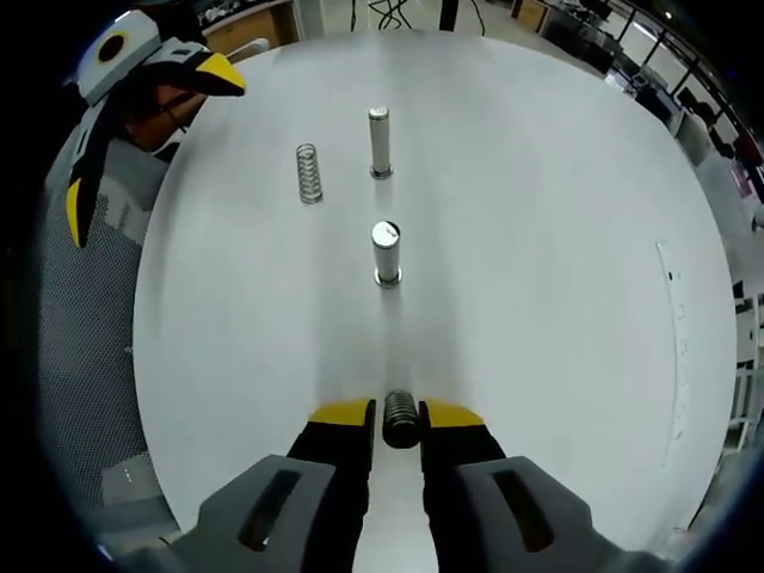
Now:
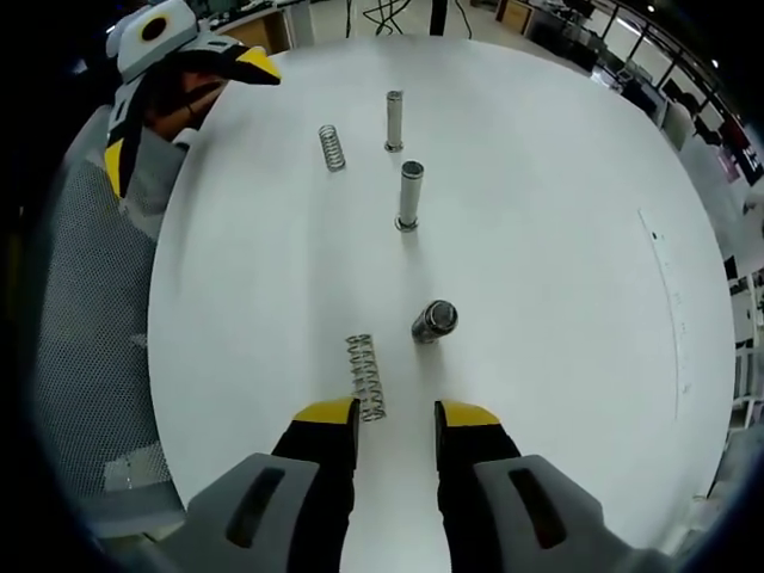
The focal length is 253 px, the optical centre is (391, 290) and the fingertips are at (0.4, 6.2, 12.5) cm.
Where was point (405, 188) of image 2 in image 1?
[380, 254]
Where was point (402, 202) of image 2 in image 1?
[380, 262]
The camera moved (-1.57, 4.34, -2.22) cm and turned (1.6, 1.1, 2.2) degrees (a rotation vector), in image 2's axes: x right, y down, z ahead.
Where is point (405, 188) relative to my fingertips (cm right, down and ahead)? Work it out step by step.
Match in image 1: (380, 254)
Lens distortion: too large to triangulate
Depth by eye ≈ 13.2 cm
Right of the camera ≈ 0.8 cm
Down from the camera ≈ -5.7 cm
From the fingertips = (right, down, depth) - fingertips = (0.8, -5.7, 13.2) - (0.4, 6.2, 12.5) = (0.4, -11.9, 0.7) cm
Between the fingers? no
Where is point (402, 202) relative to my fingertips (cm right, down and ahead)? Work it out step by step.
Match in image 1: (380, 262)
Lens distortion: small
Without the rotation = (380, 262) rotated by (-1.6, -1.1, -2.2) degrees = (374, 270)
Parallax in y = 270 - 202 = 68 px
Pixels from centre = 270 - 290 = -20 px
Depth = (focal length * move down - pixels from centre * move ahead) / parallax = (253 * 4.34 - (-20) * (-2.22)) / 68 = (1098.02 - 44.4) / 68 = 1053.62 / 68 = 15.5 cm
Right of the camera ≈ 0.7 cm
Down from the camera ≈ -5.7 cm
From the fingertips = (right, down, depth) - fingertips = (0.7, -5.7, 15.5) - (0.4, 6.2, 12.5) = (0.3, -11.9, 3.0) cm
Between the fingers? no
